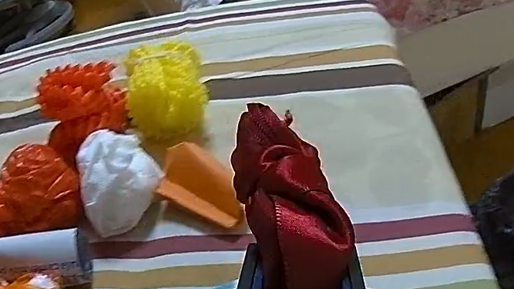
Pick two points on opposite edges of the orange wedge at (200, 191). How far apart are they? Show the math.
Actual size ≈ 3.1 cm
Edge pixels: (189, 213), (216, 160)
Size in the image = √((216 − 189)² + (213 − 160)²) = 59 px
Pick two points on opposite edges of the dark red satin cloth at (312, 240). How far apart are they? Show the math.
Actual size ≈ 2.3 cm
Edge pixels: (259, 251), (353, 233)
Size in the image = √((353 − 259)² + (251 − 233)²) = 96 px
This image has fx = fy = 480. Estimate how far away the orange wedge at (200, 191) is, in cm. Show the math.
Depth = focal length × actual size ÷ size in the image = 480 × 3.1 ÷ 59 = 25.2 cm
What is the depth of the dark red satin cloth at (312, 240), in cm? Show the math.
Depth = focal length × actual size ÷ size in the image = 480 × 2.3 ÷ 96 = 11.5 cm
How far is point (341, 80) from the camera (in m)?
0.34
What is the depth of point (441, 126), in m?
1.12
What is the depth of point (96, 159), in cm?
22.6
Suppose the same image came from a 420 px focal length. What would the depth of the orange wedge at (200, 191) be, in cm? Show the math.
Depth = focal length × actual size ÷ size in the image = 420 × 3.1 ÷ 59 = 22.1 cm
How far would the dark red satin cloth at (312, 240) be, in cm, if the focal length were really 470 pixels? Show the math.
Depth = focal length × actual size ÷ size in the image = 470 × 2.3 ÷ 96 = 11.3 cm
